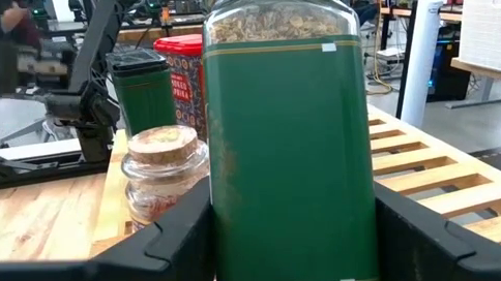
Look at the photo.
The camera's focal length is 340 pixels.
**If the image gets a direction arrow showing which way the cork-topped jar at (164, 172) must move to reach the gripper, does it point right or left?**
Right

**If the cork-topped jar at (164, 172) and the green-labelled jar at (290, 143) swapped places, which way would the cork-topped jar at (164, 172) have to move across the image, left or right?**
Right

